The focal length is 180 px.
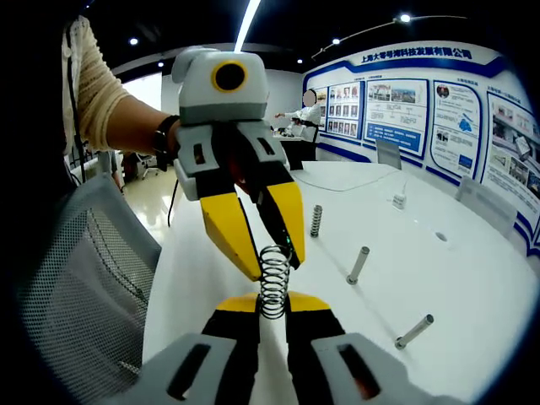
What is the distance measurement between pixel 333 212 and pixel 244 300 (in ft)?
1.11

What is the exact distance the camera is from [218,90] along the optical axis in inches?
4.25

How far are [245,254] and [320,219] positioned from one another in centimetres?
23.1

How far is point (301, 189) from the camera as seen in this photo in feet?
1.67

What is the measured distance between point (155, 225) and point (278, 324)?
1.98 metres

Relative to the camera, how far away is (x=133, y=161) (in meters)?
3.06

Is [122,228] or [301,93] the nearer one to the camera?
[122,228]

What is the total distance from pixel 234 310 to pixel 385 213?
0.44 m

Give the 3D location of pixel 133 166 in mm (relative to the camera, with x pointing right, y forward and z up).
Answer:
(-3228, 3096, 949)

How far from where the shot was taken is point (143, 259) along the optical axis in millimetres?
229

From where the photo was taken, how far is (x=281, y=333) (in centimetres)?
15.1

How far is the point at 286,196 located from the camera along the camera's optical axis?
3.93 inches

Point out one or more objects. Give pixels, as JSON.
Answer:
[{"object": "spring", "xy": [272, 281]}, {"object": "grey mesh chair", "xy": [77, 288]}]

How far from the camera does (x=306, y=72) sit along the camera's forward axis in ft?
11.90

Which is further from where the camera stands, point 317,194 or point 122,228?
point 317,194

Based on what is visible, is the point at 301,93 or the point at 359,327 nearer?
the point at 359,327

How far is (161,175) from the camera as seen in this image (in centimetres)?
322.3

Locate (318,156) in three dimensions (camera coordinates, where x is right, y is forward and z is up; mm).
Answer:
(1073, 4044, 1225)
